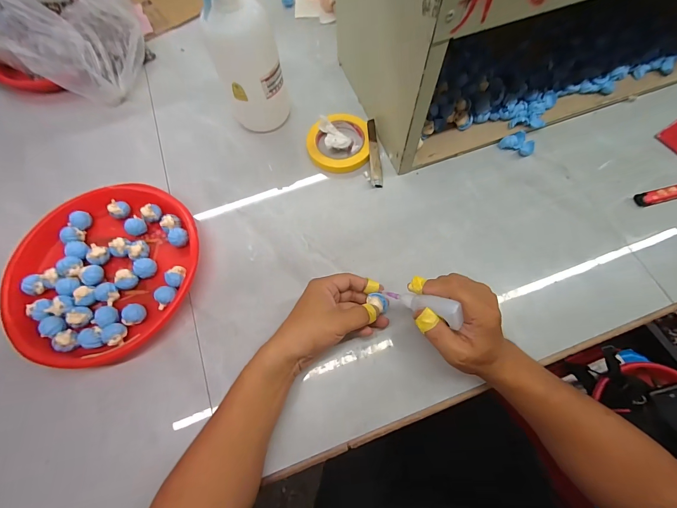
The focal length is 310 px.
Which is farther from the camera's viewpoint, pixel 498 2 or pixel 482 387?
pixel 482 387

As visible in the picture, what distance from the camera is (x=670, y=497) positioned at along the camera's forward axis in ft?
0.97

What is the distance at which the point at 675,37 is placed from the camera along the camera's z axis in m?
0.52

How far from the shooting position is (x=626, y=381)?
59.9 centimetres

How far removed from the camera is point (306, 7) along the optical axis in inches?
25.64

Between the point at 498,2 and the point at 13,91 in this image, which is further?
the point at 13,91

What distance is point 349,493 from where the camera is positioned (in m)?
0.49

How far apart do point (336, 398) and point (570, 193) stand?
0.45 metres

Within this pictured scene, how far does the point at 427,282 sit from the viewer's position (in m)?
0.33

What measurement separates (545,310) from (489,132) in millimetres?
290

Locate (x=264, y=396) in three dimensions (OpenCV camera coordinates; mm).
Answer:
(-77, 148, 324)

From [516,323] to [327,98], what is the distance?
18.85 inches

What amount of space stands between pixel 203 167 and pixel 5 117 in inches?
15.66

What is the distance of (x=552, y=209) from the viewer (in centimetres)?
46.9

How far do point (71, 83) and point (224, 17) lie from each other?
352mm

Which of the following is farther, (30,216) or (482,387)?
(30,216)

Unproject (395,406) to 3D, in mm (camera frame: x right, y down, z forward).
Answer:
(70, 186, 381)

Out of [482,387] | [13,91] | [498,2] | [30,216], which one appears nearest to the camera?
[498,2]

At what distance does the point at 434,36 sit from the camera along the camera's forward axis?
295mm

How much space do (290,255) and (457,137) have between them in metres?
0.33

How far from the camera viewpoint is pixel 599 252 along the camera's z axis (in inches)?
17.16

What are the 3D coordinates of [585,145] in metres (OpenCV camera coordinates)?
(0.390, -0.171, 0.492)

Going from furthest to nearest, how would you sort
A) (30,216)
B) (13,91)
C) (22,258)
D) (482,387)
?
(13,91) → (30,216) → (22,258) → (482,387)
